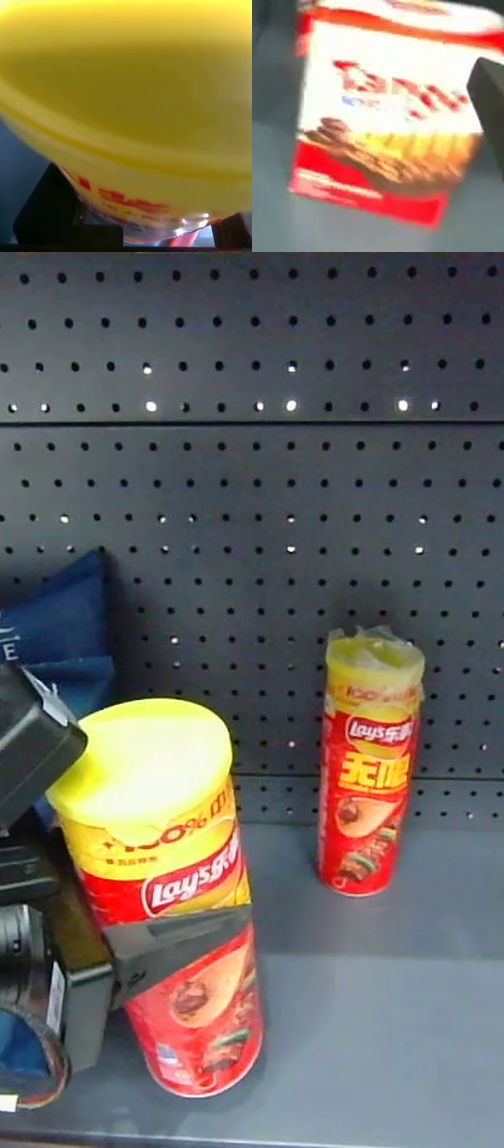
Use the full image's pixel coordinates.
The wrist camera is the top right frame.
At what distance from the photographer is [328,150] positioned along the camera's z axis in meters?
0.320

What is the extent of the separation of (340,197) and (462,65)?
0.122 metres

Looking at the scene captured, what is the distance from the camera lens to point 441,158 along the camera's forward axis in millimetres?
316

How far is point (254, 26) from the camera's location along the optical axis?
1.604 feet

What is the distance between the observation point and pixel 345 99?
0.969ft

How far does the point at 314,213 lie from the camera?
0.342 metres

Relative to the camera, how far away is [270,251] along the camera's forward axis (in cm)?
31.2

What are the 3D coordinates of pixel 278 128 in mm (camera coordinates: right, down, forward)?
(-76, 2, 394)

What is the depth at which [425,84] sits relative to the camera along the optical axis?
0.934 feet

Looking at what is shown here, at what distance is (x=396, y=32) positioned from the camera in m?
0.271

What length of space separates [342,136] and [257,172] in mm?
81

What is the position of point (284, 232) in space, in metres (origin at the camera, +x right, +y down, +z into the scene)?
(-0.059, 0.067, 0.325)

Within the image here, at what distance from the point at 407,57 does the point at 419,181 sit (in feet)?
0.288

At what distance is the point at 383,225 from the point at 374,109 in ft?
0.291
